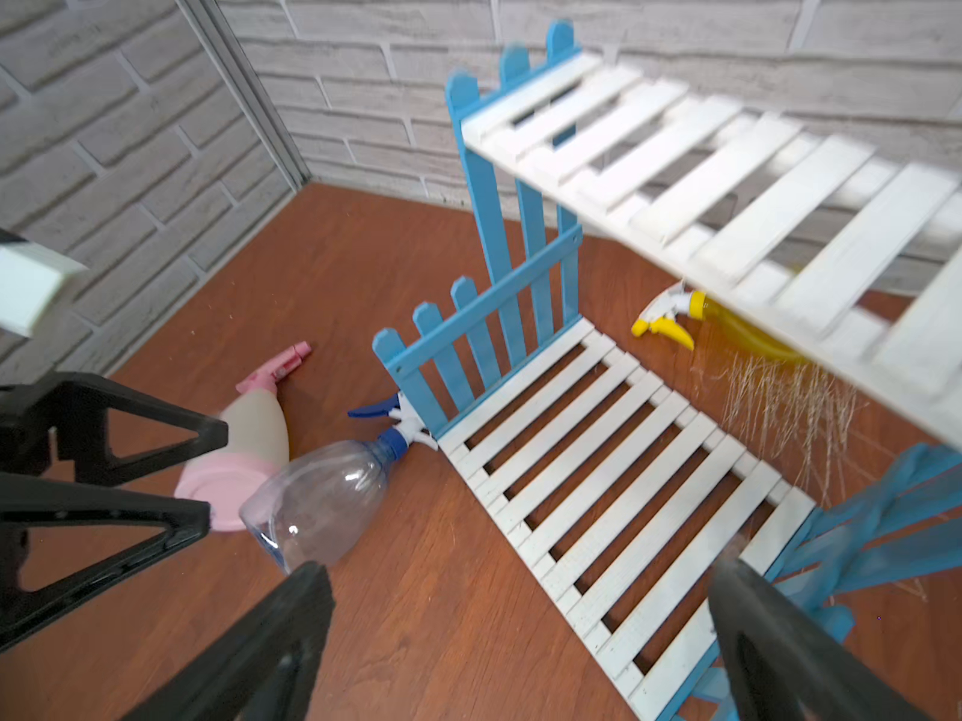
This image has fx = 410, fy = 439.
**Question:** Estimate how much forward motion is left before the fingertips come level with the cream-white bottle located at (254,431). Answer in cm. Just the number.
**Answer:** 27.5

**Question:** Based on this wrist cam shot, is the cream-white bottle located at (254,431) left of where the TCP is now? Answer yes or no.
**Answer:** yes

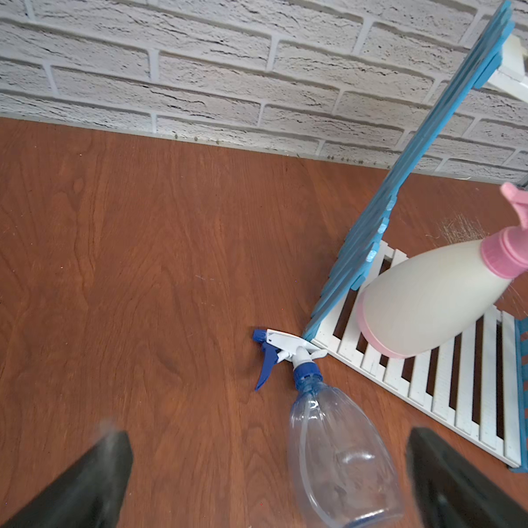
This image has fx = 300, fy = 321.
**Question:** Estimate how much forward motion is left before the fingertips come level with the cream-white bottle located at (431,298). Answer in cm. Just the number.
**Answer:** 17.2

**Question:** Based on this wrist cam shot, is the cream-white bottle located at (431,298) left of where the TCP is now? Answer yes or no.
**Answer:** no

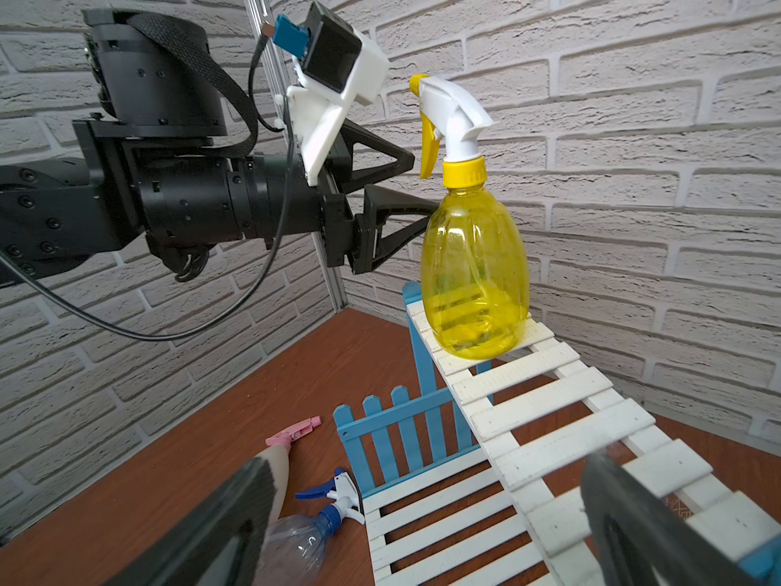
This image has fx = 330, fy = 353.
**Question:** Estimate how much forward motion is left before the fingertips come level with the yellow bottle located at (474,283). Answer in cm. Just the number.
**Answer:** 15.1

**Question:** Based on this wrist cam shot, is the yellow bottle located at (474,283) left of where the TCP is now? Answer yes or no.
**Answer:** no

